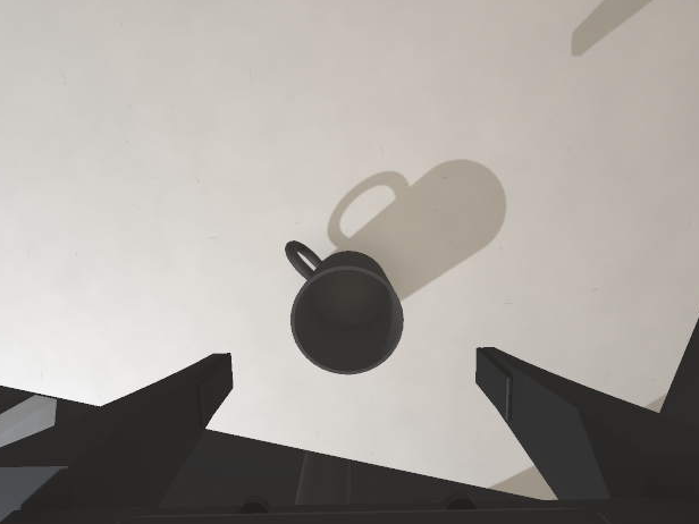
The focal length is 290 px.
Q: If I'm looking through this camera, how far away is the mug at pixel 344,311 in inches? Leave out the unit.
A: 13.2
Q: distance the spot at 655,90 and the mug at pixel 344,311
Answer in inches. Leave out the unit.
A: 15.9
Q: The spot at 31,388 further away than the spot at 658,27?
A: Yep
